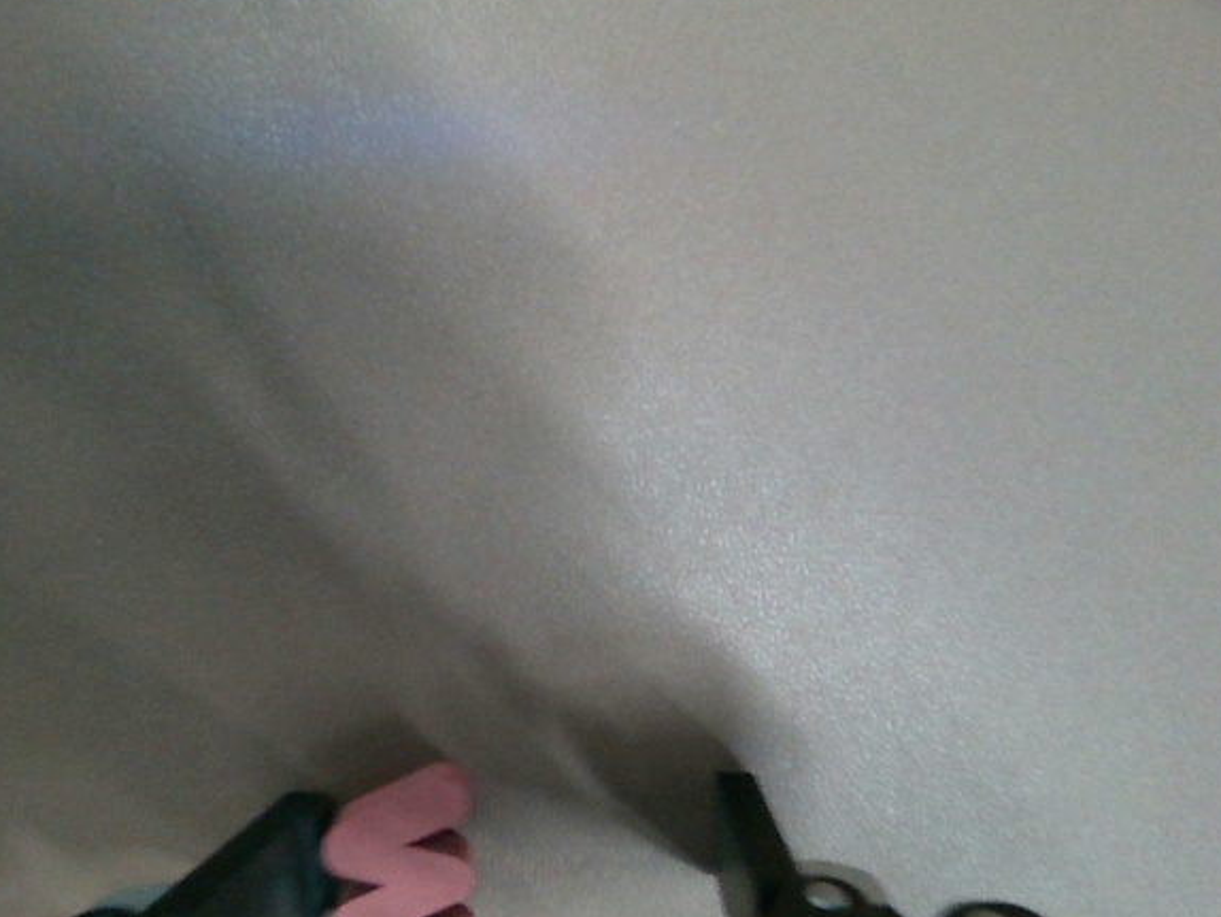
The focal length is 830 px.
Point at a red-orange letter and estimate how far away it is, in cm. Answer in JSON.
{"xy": [407, 873], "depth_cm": 14.0}
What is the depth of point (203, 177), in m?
0.130
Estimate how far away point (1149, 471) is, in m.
0.149
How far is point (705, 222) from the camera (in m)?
0.138
